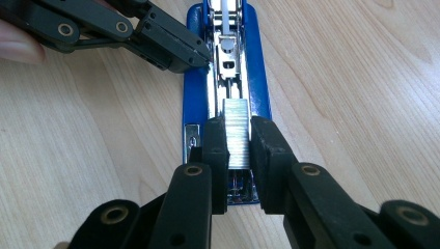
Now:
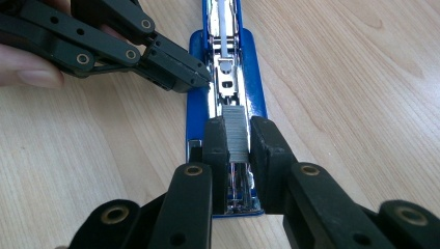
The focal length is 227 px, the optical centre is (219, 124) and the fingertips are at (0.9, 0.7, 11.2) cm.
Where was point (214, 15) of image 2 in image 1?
out of view
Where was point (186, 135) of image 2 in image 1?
[182, 119]
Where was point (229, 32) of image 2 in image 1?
[232, 7]
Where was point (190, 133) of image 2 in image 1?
[187, 117]
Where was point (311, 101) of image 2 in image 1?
[315, 85]
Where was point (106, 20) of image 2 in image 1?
out of view
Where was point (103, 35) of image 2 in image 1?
[89, 3]
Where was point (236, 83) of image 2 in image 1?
[238, 63]
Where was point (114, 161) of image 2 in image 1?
[105, 146]
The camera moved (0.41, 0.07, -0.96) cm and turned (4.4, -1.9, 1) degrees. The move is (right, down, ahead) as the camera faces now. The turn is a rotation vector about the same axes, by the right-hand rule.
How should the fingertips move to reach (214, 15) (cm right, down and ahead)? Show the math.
Same point in image 1: out of view, so can't triangulate
Depth by eye ≈ 14.8 cm
Right of the camera = (x - centre x) * depth / focal length = (214 - 219) * 14.8 / 227 = -0.3 cm
Down from the camera = (y - centre y) * depth / focal length = (15 - 124) * 14.8 / 227 = -7.1 cm
Offset = (right, down, depth) - fingertips = (-0.3, -7.1, 14.8) - (0.9, 0.7, 11.2) = (-1.2, -7.8, 3.6) cm
Would closing now pinch that exact spot? no
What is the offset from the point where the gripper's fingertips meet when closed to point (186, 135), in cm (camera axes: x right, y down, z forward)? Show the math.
Same point in image 1: (182, 119)
Lens distortion: small
Without the rotation = (182, 119) rotated by (-4.4, 1.9, -1) degrees = (190, 137)
Disparity in x = 190 - 186 = 4 px, too small to triangulate
Depth by eye ≈ 15.2 cm
Right of the camera = (x - centre x) * depth / focal length = (186 - 219) * 15.2 / 227 = -2.2 cm
Down from the camera = (y - centre y) * depth / focal length = (135 - 124) * 15.2 / 227 = 0.7 cm
Offset = (right, down, depth) - fingertips = (-2.2, 0.7, 15.2) - (0.9, 0.7, 11.2) = (-3.1, 0.0, 4.0) cm
Would closing now pinch that exact spot? no
